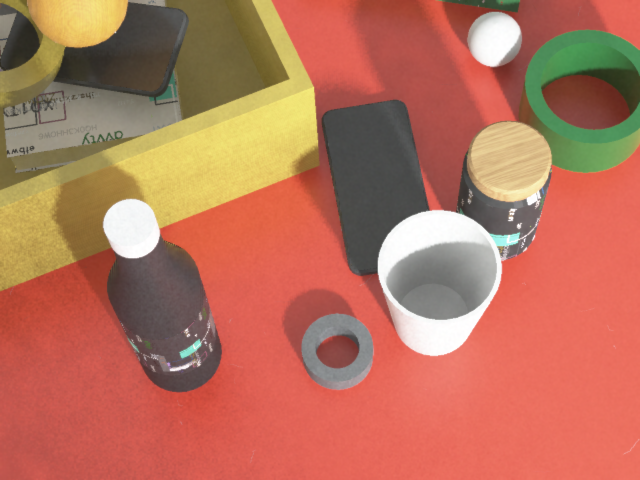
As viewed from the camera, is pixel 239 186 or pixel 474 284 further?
pixel 239 186

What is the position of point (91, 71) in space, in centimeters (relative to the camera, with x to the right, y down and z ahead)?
(-17.4, -12.8, 100.4)

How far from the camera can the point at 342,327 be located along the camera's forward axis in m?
0.96

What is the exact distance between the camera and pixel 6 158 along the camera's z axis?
1038 mm

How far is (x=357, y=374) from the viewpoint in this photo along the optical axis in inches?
37.01

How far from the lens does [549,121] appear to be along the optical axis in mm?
985

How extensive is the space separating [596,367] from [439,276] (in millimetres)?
131

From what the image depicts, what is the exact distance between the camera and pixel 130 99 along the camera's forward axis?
1.02 meters

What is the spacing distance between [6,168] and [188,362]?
0.25 m

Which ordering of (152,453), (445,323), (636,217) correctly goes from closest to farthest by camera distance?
(445,323), (152,453), (636,217)

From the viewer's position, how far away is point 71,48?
101.6cm

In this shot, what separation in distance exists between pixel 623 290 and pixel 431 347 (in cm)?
15.7

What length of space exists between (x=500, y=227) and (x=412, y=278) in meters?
0.08

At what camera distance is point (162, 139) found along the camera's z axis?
908 mm

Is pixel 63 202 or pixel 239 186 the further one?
pixel 239 186

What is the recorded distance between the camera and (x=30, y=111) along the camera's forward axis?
40.29 inches

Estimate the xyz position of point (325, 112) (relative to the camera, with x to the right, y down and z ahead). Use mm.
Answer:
(4, -101, 1041)
